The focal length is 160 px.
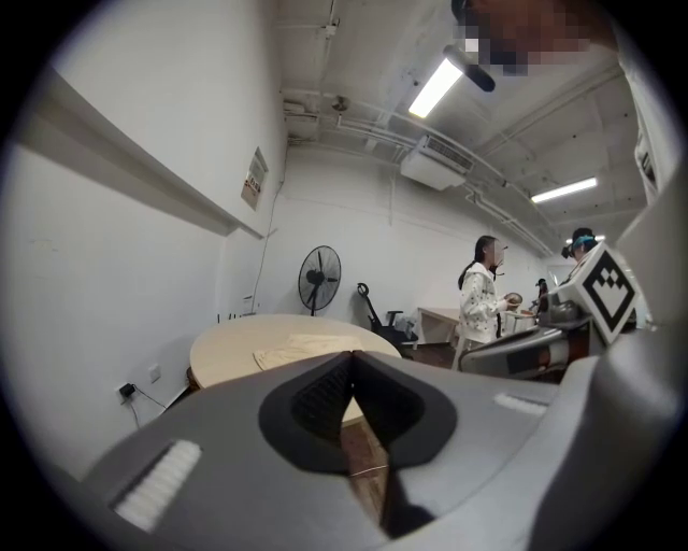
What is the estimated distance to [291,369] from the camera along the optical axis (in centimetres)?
7.8

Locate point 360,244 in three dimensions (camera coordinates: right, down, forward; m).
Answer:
(0.184, -0.413, 2.307)

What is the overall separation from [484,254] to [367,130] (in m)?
2.080

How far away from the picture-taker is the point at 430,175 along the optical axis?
2.111 meters

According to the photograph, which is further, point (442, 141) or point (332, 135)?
point (332, 135)

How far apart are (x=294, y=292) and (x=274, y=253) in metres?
0.590

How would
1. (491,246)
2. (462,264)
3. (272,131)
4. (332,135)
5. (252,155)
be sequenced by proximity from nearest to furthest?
(491,246) → (252,155) → (272,131) → (332,135) → (462,264)

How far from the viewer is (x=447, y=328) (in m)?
2.601

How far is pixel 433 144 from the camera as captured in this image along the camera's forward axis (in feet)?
5.218

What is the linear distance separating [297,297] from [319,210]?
126.6 cm

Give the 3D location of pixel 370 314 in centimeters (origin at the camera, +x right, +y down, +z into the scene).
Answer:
(33.1, 61.5, 233.0)

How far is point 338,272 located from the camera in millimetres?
2112

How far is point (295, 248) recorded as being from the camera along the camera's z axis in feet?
6.976

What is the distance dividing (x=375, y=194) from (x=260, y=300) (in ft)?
7.584

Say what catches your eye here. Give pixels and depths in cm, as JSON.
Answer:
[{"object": "pants", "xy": [307, 347], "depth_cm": 68.1}]

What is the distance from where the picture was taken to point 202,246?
0.967m

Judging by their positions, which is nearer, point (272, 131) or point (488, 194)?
point (272, 131)

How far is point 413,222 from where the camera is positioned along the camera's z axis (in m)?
2.483
